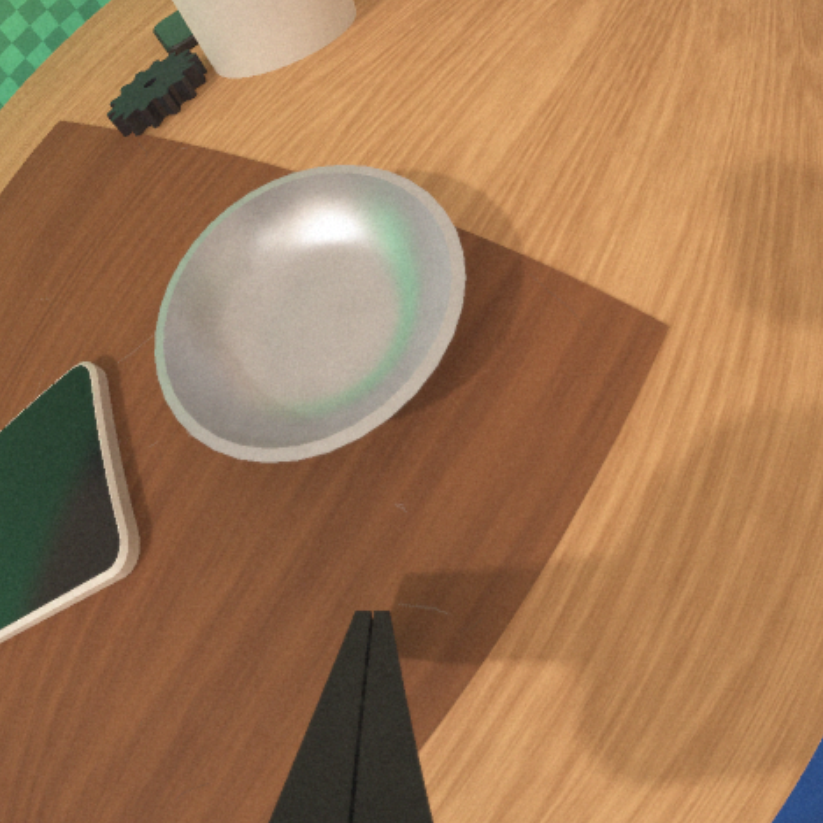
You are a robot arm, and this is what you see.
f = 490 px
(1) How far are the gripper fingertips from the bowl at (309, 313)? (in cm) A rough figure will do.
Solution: 8cm
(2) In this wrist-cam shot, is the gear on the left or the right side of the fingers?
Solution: left
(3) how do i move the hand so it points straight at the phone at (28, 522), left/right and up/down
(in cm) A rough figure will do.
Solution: left by 12cm, then up by 1cm
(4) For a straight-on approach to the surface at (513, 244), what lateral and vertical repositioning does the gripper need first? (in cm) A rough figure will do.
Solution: right by 4cm, then up by 8cm
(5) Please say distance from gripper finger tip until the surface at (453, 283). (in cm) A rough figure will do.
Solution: 8cm
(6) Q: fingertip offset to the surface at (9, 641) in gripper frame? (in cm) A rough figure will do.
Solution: left by 14cm, then down by 4cm, then forward by 2cm
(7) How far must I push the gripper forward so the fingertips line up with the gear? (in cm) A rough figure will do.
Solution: 12cm
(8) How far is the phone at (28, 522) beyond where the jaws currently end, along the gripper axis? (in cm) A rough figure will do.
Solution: 3cm
